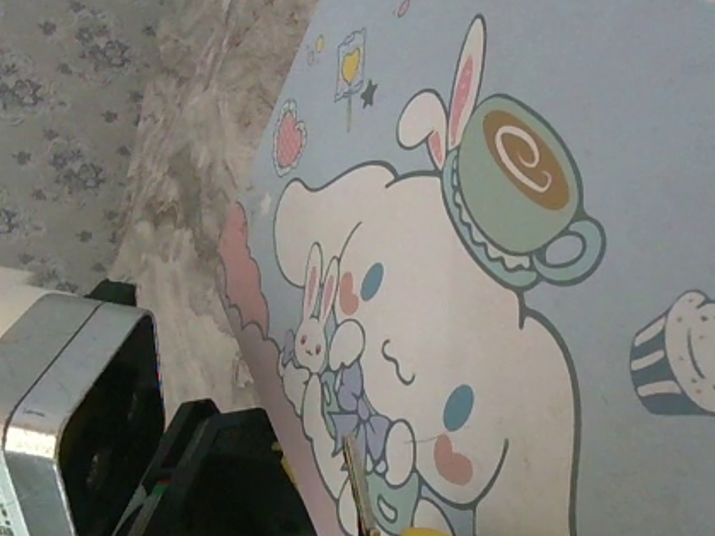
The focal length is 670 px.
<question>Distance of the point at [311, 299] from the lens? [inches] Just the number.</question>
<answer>6.1</answer>
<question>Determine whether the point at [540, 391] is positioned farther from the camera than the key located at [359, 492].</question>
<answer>No.</answer>
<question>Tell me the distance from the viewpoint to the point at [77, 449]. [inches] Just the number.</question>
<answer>4.3</answer>
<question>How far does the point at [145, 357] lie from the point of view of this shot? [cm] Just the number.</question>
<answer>13.2</answer>
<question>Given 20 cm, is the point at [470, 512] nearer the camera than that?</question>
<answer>Yes.</answer>
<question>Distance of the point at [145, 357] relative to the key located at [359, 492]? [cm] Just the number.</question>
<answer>5.0</answer>
